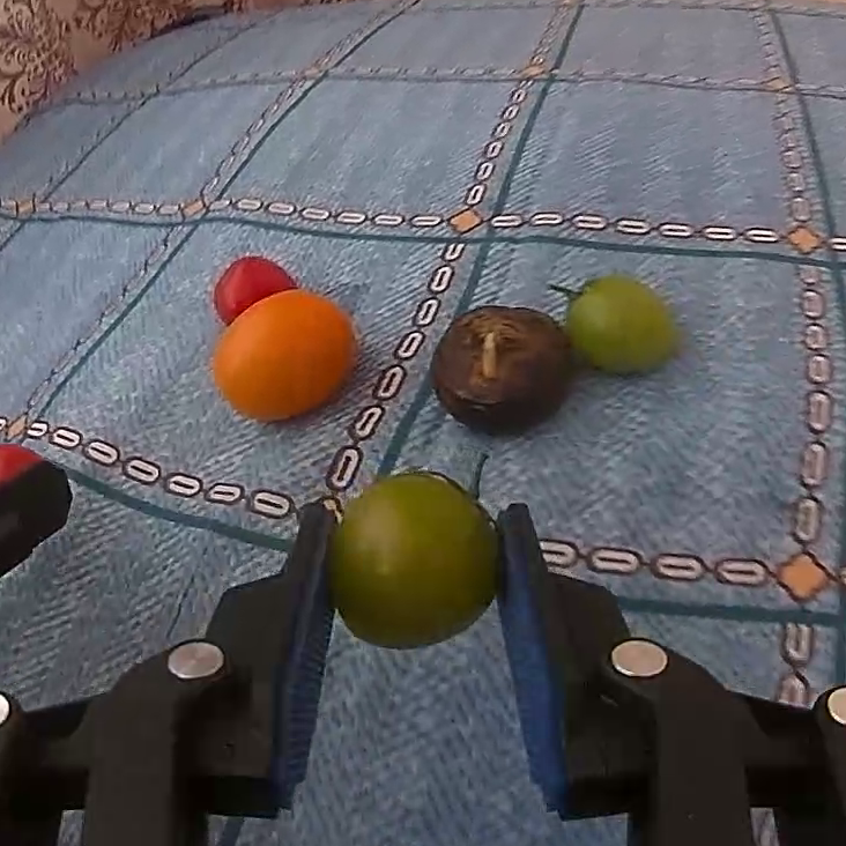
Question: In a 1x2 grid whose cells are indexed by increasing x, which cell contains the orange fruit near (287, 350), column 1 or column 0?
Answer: Column 0.

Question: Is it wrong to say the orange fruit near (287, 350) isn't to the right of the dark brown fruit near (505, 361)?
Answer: No.

